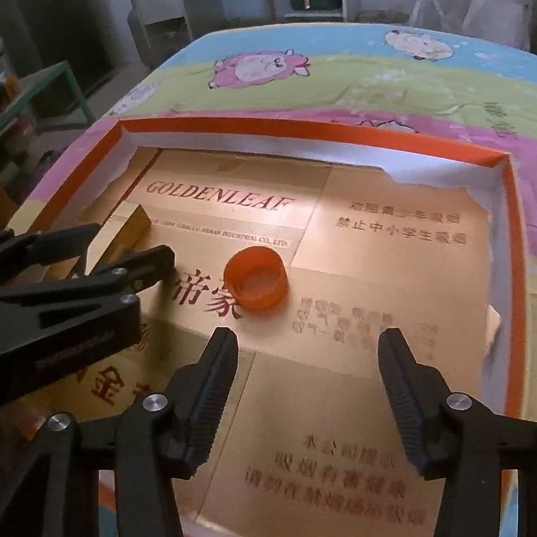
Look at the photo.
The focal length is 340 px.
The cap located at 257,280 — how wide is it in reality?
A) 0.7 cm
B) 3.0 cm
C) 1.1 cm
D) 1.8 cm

B

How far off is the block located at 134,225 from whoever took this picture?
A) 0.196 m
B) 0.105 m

A

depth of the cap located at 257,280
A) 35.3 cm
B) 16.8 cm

B

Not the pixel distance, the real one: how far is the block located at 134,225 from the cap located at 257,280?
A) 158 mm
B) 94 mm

B

